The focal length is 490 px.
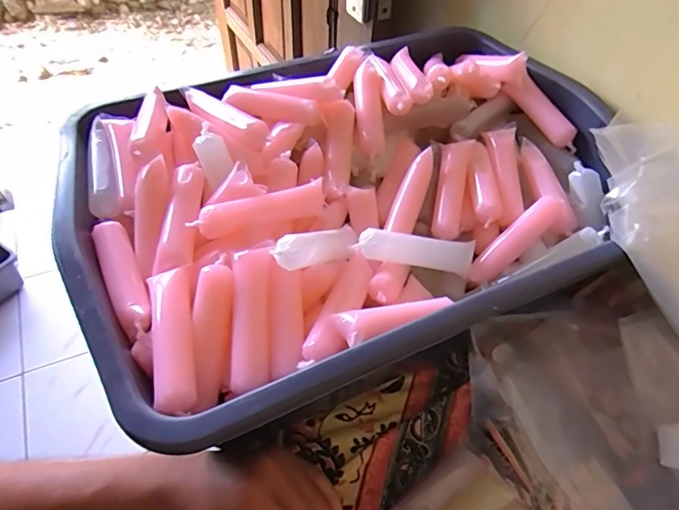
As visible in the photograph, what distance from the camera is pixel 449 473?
1.285 ft

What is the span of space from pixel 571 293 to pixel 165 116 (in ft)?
1.390

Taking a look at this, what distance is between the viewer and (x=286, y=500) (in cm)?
33.2

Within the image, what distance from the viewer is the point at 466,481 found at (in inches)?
15.34

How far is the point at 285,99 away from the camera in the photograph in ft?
1.591

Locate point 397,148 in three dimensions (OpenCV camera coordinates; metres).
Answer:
(0.060, -0.110, 0.507)

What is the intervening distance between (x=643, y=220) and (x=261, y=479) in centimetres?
33.6

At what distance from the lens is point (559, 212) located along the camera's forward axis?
0.456m

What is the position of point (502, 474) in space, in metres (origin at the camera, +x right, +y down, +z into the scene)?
(0.138, 0.186, 0.411)

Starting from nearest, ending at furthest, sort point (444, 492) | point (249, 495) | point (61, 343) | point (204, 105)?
point (249, 495) < point (444, 492) < point (204, 105) < point (61, 343)

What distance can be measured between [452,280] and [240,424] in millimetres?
241

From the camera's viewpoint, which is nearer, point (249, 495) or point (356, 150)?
point (249, 495)

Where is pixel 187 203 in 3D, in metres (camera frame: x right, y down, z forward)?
(-0.125, -0.042, 0.406)

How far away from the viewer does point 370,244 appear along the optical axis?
40.8 cm

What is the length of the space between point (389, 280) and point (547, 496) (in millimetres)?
219

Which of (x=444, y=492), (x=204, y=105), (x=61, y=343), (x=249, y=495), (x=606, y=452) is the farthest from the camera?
(x=61, y=343)

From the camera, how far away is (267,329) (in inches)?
13.79

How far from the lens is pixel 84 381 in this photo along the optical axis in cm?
118.9

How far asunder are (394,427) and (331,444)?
0.057 metres

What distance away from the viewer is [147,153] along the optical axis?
0.416 m

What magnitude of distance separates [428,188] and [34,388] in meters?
1.161

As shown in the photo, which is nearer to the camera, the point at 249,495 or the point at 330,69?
the point at 249,495
